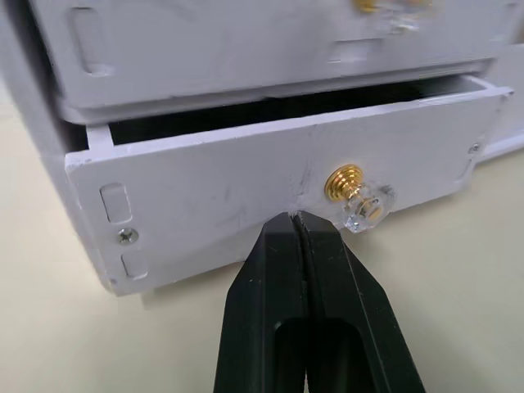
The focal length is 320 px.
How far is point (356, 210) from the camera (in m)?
0.097
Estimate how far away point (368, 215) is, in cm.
9.6
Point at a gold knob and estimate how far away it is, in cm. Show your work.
Position in the image: (352, 188)
Opposite edges: (326, 181), (384, 217)
Size in the image = √((384 - 326)² + (217 - 181)²) = 68 px
Physical size ≈ 2.1 cm
Distance from the camera = focal length × physical size / size in the image = 320 × 2.1 / 68 = 9.9 cm
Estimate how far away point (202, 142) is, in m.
0.075
